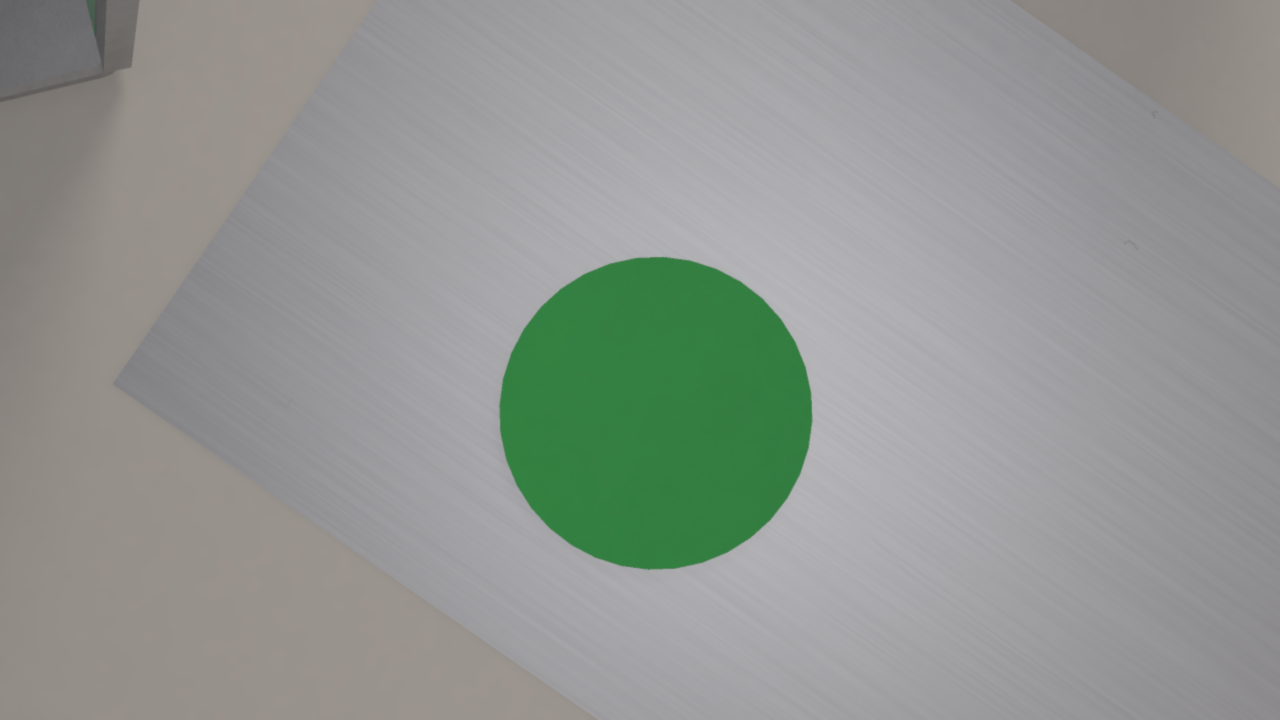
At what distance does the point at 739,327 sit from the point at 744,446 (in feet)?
0.113

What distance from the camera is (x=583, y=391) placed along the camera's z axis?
0.655 metres

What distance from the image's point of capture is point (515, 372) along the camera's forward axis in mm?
655

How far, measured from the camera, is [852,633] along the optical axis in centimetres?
66.0

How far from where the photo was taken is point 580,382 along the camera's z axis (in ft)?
2.148

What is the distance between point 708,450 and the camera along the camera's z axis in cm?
65.5

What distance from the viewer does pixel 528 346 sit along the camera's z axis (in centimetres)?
65.4

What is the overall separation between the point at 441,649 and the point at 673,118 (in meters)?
0.168

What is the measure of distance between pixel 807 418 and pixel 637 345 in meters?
0.053

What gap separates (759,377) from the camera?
65.5 cm

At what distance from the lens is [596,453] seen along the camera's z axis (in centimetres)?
65.5

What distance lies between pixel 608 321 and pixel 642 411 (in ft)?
0.091

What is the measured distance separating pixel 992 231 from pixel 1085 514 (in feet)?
0.284

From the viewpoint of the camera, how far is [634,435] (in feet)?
2.149

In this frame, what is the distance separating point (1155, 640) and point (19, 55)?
1.204ft

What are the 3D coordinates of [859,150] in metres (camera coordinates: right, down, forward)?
(0.063, -0.061, 0.657)

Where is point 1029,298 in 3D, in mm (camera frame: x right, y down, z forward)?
(113, -18, 658)

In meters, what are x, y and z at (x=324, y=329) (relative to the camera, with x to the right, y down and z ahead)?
(-0.091, -0.009, 0.658)
